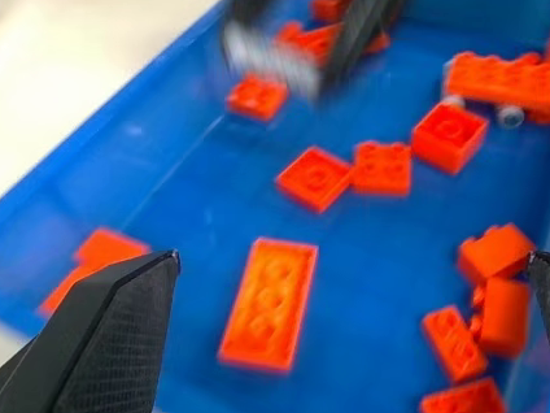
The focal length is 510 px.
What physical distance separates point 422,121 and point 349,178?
0.05 m

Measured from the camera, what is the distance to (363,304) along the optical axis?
0.769 feet

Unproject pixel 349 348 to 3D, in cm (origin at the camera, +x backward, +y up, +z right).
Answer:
(-22.1, -6.3, 3.3)

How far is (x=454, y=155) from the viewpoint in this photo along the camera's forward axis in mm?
268

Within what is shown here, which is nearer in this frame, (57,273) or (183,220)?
(57,273)

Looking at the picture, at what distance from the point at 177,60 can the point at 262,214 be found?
0.10m

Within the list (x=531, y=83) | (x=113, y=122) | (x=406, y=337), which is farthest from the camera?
(x=531, y=83)

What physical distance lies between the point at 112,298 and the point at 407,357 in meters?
0.17

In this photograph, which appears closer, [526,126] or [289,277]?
[289,277]

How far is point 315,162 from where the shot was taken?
0.28 metres

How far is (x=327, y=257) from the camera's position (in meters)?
0.25

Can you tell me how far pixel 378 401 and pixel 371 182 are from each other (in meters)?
0.12

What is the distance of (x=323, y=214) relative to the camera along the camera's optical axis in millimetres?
271

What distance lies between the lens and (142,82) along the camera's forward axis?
26.6 centimetres

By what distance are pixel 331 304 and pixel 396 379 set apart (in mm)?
45

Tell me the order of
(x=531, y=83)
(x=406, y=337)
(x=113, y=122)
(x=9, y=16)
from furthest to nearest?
(x=9, y=16) > (x=531, y=83) > (x=113, y=122) > (x=406, y=337)

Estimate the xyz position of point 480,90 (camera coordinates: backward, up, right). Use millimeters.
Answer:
(-295, 69, 121)

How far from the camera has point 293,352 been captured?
211 millimetres

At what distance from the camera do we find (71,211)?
0.24m

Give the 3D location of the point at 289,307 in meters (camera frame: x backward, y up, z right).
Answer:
(-0.224, -0.045, 0.007)

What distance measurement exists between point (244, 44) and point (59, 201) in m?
0.11

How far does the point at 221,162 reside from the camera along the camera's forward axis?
30.3 centimetres

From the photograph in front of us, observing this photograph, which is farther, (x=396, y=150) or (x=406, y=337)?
(x=396, y=150)
